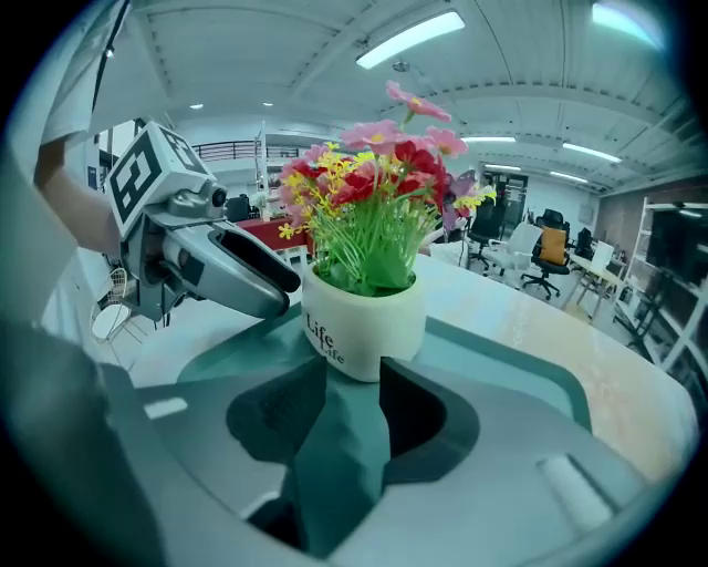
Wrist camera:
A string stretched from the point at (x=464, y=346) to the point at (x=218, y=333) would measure thirty centimetres.
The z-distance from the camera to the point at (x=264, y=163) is one hundred seventy-two centimetres.
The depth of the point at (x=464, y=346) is sixteen centimetres.
